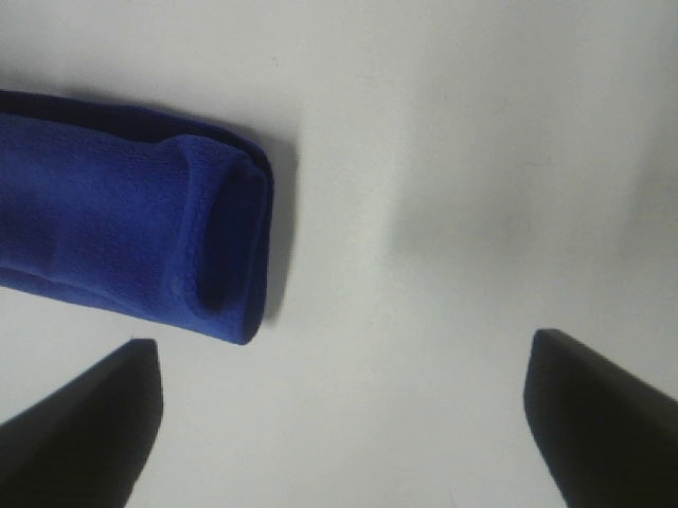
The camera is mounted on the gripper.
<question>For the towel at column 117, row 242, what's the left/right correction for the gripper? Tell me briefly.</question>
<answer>For the towel at column 117, row 242: 8.1cm left.</answer>
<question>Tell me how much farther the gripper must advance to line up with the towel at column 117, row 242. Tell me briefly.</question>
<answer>Roughly 8.4cm ahead of the tips.</answer>
